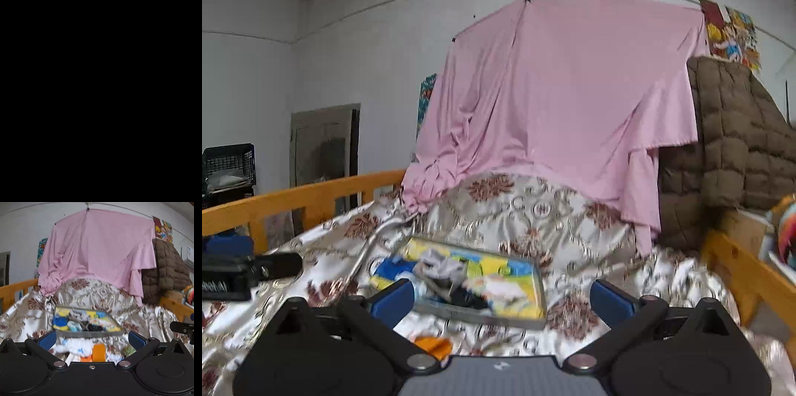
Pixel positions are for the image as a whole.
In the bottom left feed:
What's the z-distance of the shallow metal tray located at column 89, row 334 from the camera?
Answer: 0.468 m
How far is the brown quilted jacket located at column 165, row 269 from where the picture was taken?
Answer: 0.751 m
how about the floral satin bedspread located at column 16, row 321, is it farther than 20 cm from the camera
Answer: Yes
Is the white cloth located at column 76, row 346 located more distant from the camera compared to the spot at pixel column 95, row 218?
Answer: No
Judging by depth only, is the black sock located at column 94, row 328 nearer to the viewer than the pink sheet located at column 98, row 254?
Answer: Yes
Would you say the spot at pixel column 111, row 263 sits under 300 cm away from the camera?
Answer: Yes
